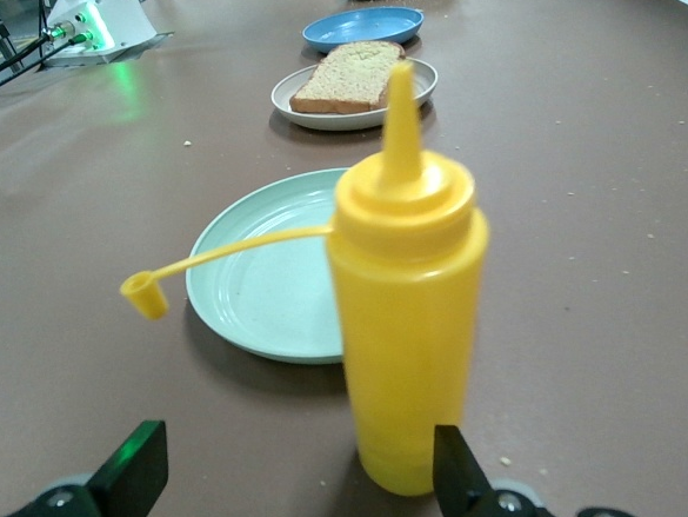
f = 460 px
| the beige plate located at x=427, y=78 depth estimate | 552mm |
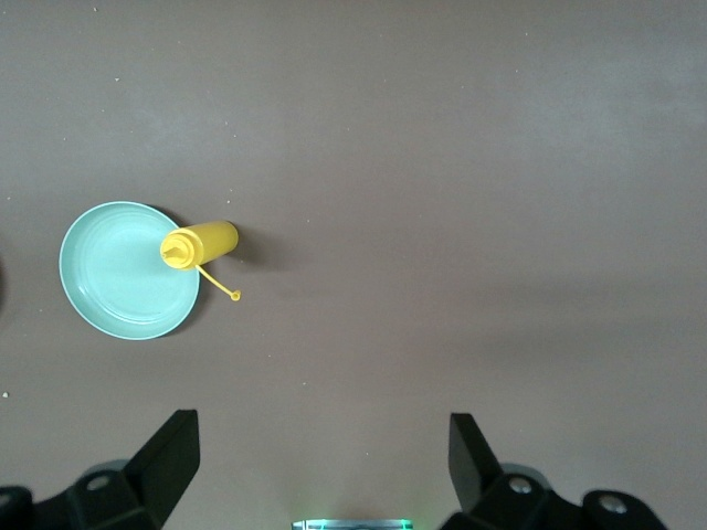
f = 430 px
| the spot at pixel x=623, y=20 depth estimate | 546mm |
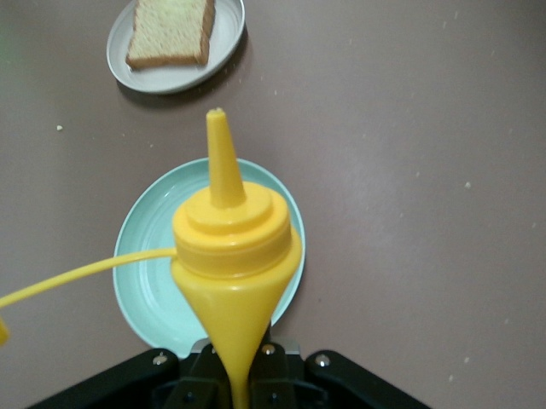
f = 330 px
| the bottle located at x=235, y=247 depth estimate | 88mm |
